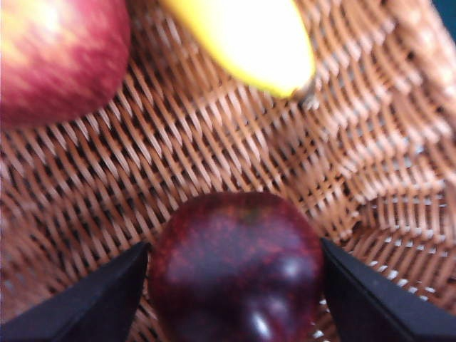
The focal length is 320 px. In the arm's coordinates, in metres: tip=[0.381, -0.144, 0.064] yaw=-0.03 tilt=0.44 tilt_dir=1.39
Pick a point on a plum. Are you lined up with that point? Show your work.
Plum: at (235, 271)
Spot straight below the gripper: (235, 249)
Gap right in the picture ≈ -0.003 m
Gap up in the picture ≈ -0.001 m
Picture right, in the arm's axes = (cos(yaw), sin(yaw)) = (cos(-0.03), sin(-0.03)) = (1.000, -0.030)
Picture up, in the arm's axes = (-sin(yaw), cos(yaw)) = (0.030, 1.000)
Move = gap right * picture right + gap up * picture up = -0.003 * (1.000, -0.030) + (-0.001) * (0.030, 1.000) = (-0.003, -0.001) m
New position = tip + move = (0.381, -0.144) + (-0.003, -0.001) = (0.378, -0.145) m
Length of the move = sqrt((-0.003)^2 + (-0.001)^2) = 0.003 m
Lined up (within 0.02 m)? 0.003 < 0.02, so yes
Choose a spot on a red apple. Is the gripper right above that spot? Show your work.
Red apple: at (58, 58)
Spot straight below the gripper: (235, 249)
Gap right in the picture ≈ -0.051 m
Gap up in the picture ≈ 0.058 m
Picture right, in the arm's axes = (cos(yaw), sin(yaw)) = (cos(-0.03), sin(-0.03)) = (1.000, -0.030)
Picture up, in the arm's axes = (-sin(yaw), cos(yaw)) = (0.030, 1.000)
Move = gap right * picture right + gap up * picture up = -0.051 * (1.000, -0.030) + 0.058 * (0.030, 1.000) = (-0.049, 0.060) m
New position = tip + move = (0.381, -0.144) + (-0.049, 0.060) = (0.332, -0.084) m
Length of the move = sqrt((-0.049)^2 + 0.060^2) = 0.077 m
Lined up (within 0.02 m)? 0.077 >= 0.02, so no
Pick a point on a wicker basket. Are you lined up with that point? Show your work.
Wicker basket: at (214, 149)
Spot straight below the gripper: (235, 249)
Gap right in the picture ≈ -0.008 m
Gap up in the picture ≈ 0.042 m
Picture right, in the arm's axes = (cos(yaw), sin(yaw)) = (cos(-0.03), sin(-0.03)) = (1.000, -0.030)
Picture up, in the arm's axes = (-sin(yaw), cos(yaw)) = (0.030, 1.000)
Move = gap right * picture right + gap up * picture up = -0.008 * (1.000, -0.030) + 0.042 * (0.030, 1.000) = (-0.007, 0.042) m
New position = tip + move = (0.381, -0.144) + (-0.007, 0.042) = (0.374, -0.102) m
Length of the move = sqrt((-0.007)^2 + 0.042^2) = 0.043 m
Lined up (within 0.02 m)? 0.043 >= 0.02, so no
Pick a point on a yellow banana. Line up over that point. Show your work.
Yellow banana: at (249, 39)
Spot straight below the gripper: (235, 249)
Gap right in the picture ≈ 0.004 m
Gap up in the picture ≈ 0.074 m
Picture right, in the arm's axes = (cos(yaw), sin(yaw)) = (cos(-0.03), sin(-0.03)) = (1.000, -0.030)
Picture up, in the arm's axes = (-sin(yaw), cos(yaw)) = (0.030, 1.000)
Move = gap right * picture right + gap up * picture up = 0.004 * (1.000, -0.030) + 0.074 * (0.030, 1.000) = (0.006, 0.074) m
New position = tip + move = (0.381, -0.144) + (0.006, 0.074) = (0.387, -0.070) m
Length of the move = sqrt(0.006^2 + 0.074^2) = 0.074 m
Lined up before the move (within 0.02 m)? 0.074 >= 0.02, so no
